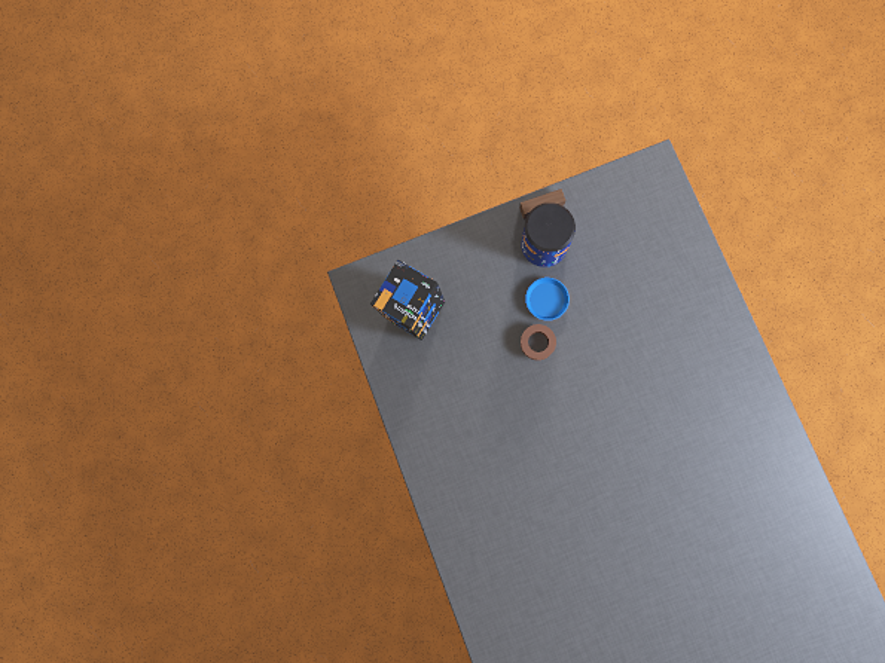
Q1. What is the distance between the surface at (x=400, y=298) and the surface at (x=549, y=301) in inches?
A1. roughly 11 inches

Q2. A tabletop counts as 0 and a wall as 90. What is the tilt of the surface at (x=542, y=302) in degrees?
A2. roughly 0 deg

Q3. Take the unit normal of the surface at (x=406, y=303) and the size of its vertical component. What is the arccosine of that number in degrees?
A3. roughly 0 deg

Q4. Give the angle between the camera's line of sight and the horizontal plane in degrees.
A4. roughly 82 deg

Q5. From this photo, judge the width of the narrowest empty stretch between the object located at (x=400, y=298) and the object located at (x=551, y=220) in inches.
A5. roughly 6 inches

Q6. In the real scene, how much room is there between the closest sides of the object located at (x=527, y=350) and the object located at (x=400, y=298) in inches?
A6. roughly 5 inches

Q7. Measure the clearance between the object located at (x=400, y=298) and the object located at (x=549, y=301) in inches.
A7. roughly 5 inches

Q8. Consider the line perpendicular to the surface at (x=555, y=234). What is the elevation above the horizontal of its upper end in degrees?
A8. roughly 90 deg

